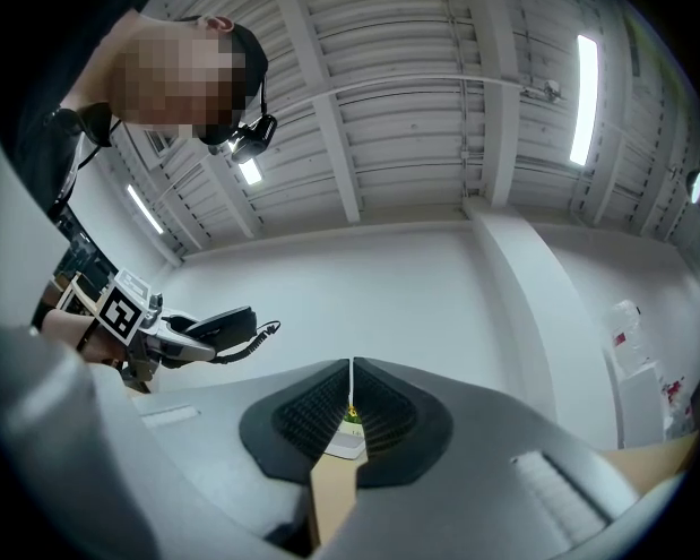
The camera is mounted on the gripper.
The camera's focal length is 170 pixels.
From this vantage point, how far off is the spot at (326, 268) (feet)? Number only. 5.5
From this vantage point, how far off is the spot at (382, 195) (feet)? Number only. 5.8
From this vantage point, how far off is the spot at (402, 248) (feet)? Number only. 5.2
